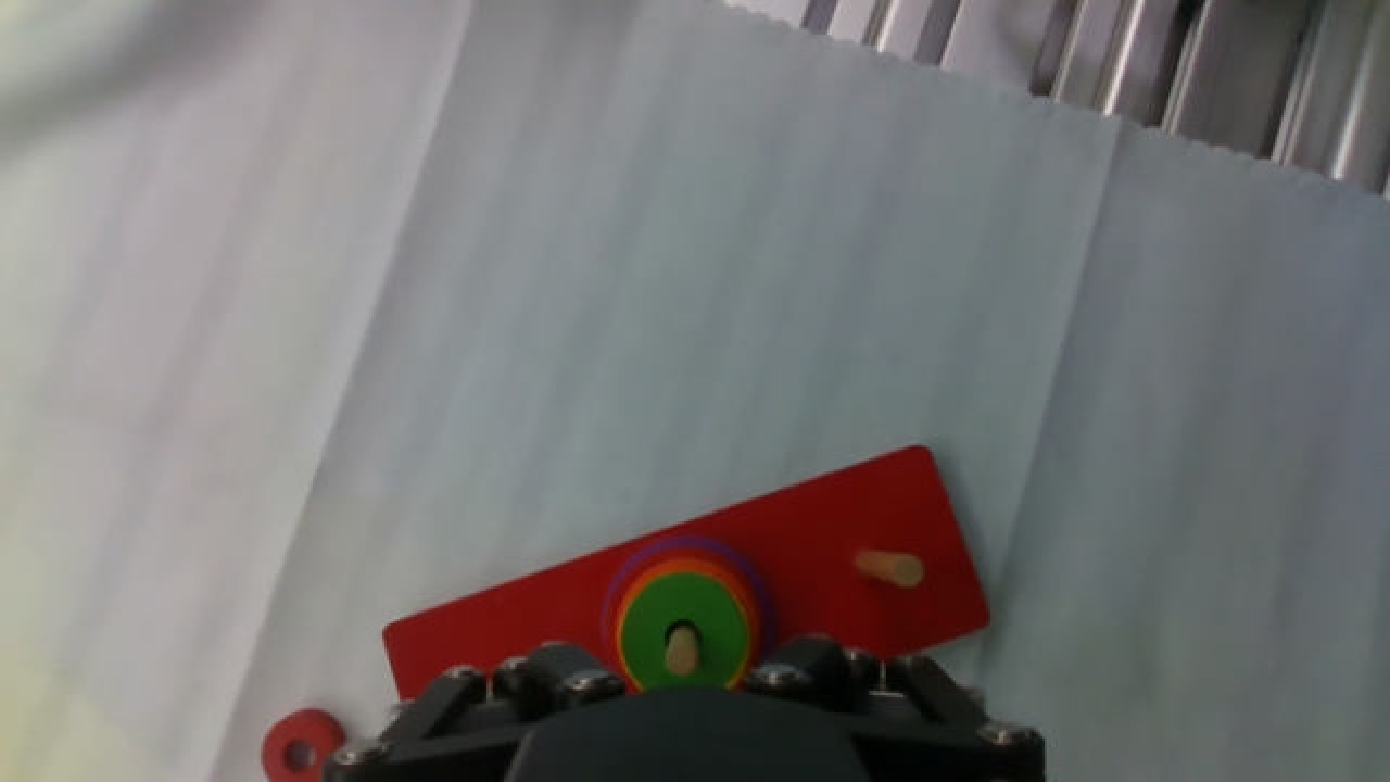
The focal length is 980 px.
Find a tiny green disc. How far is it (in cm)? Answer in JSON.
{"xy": [687, 598], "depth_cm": 27.1}
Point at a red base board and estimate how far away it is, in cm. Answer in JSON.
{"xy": [876, 507], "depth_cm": 30.6}
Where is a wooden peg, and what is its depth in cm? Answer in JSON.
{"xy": [885, 565], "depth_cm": 25.7}
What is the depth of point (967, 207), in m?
0.329
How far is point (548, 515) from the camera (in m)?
0.316
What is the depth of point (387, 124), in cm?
33.0
